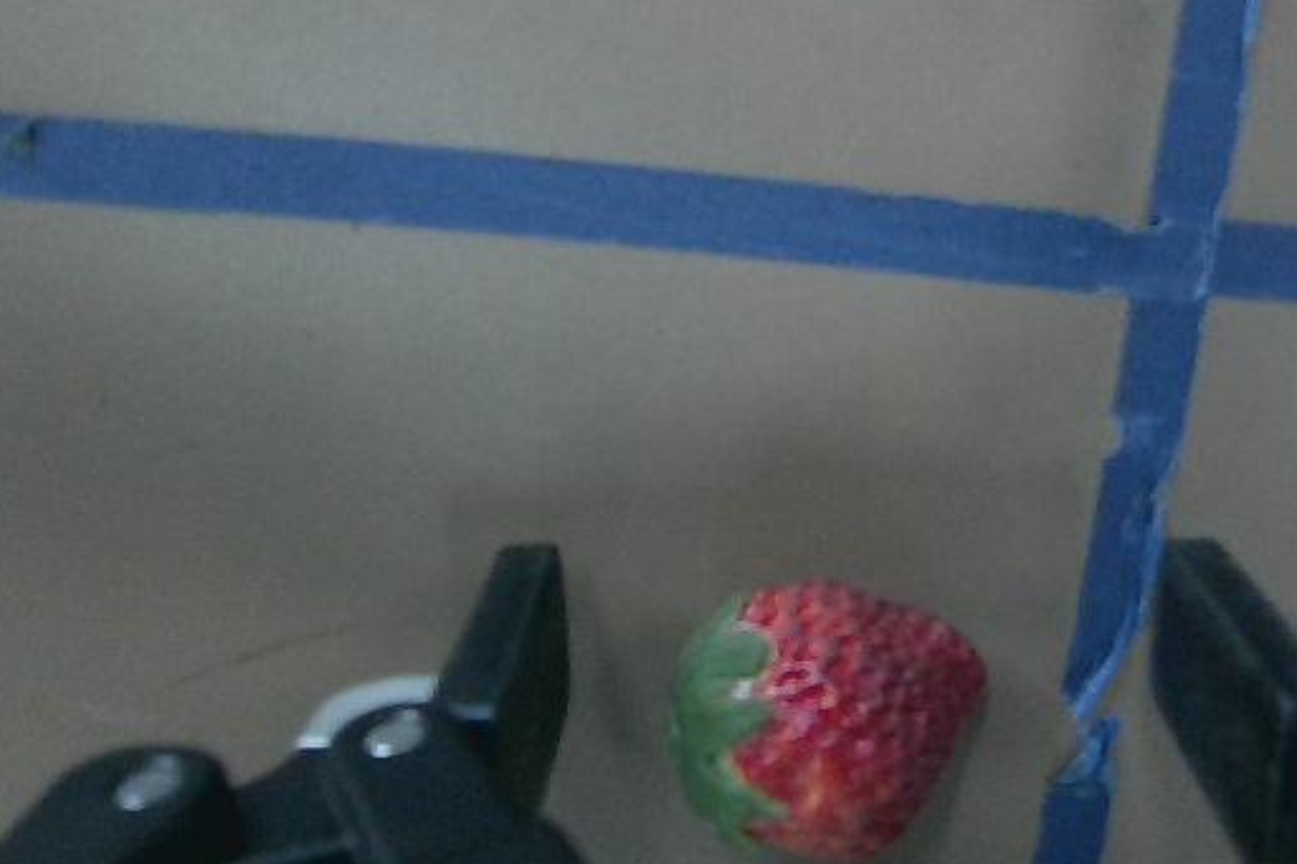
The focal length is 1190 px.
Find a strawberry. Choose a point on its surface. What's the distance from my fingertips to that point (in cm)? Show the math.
Where the fingertips would meet: at (858, 595), depth ≈ 15.9 cm
Strawberry: at (822, 692), depth ≈ 13.7 cm
Ahead = object depth − fingertip depth = 13.7 − 15.9 = -2.2 cm
Right of the fingertips ≈ -0.6 cm
Down from the fingertips ≈ 0.6 cm
Distance = √(ahead² + right² + down²) = √((-2.2)² + (-0.6)² + 0.6²) = 2.4 cm
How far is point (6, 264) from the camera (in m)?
0.14
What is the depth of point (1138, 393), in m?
0.15
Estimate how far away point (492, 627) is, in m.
0.13
